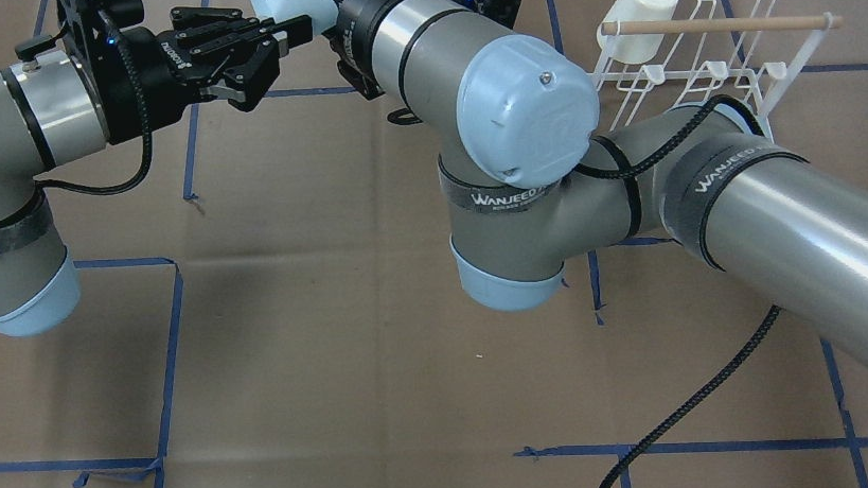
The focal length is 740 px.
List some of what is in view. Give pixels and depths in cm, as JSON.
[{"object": "white wire cup rack", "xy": [766, 39], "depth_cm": 98.3}]
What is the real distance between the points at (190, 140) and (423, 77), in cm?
58.3
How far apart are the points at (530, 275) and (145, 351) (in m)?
0.510
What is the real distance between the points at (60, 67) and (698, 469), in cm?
70.3
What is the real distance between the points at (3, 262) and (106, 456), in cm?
34.3
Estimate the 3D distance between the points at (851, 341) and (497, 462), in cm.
46.8
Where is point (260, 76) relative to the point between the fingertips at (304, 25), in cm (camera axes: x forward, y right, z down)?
-5.5, -2.9, 5.6
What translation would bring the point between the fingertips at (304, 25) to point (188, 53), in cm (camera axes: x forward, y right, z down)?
-4.8, -8.4, 3.6
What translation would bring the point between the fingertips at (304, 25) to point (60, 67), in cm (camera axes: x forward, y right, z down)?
-10.4, -15.8, 6.2
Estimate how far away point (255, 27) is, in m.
0.590
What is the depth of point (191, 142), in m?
0.964
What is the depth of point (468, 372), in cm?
82.2
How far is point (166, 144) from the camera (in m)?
0.965
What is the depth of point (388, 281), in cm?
86.8
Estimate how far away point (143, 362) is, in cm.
84.0
